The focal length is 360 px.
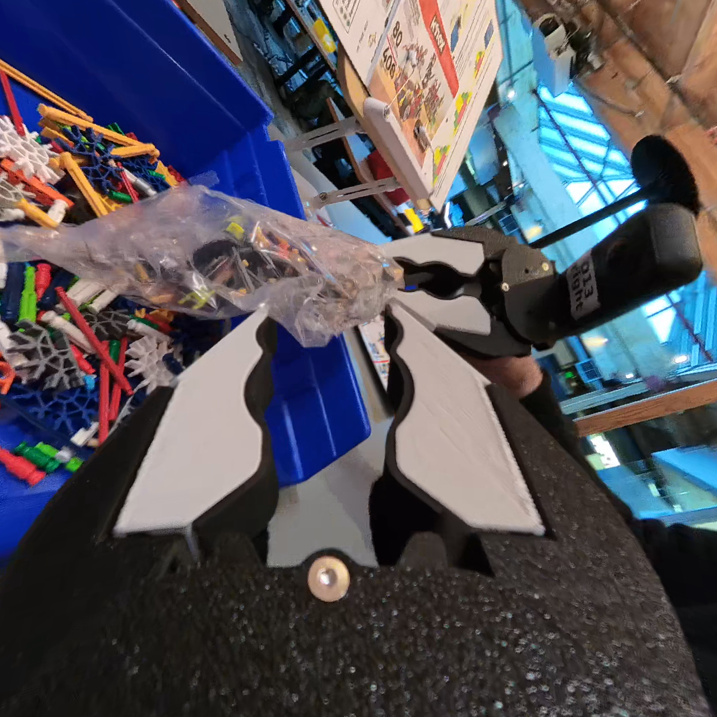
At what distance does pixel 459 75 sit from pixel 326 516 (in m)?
0.621

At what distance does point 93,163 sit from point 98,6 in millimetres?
90

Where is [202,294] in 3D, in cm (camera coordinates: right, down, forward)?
(-6.2, -2.6, 13.8)

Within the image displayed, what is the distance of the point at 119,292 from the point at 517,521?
0.158 meters

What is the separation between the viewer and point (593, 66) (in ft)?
13.323

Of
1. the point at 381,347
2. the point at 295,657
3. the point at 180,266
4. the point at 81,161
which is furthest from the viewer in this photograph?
the point at 381,347

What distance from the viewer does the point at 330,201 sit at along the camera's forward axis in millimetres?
605

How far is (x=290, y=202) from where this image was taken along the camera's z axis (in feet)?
0.889

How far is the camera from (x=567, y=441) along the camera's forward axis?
0.361m

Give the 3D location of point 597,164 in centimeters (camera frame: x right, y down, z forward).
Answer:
(322.8, -266.4, 509.9)

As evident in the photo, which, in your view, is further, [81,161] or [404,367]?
[81,161]

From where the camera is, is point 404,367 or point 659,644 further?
point 404,367

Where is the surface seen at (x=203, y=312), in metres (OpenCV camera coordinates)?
(-0.063, -0.019, 0.142)

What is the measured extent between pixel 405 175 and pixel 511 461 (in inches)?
20.07

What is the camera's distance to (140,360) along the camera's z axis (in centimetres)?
19.8

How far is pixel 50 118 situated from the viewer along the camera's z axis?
198mm

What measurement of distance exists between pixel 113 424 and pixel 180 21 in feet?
0.834

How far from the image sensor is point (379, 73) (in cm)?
38.1

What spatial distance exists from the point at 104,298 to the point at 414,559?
20.9cm

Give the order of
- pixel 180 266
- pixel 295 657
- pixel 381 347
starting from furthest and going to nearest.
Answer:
pixel 381 347 → pixel 180 266 → pixel 295 657

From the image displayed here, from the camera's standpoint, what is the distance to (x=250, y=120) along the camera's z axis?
29.2cm

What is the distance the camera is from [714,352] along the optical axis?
4.870 m
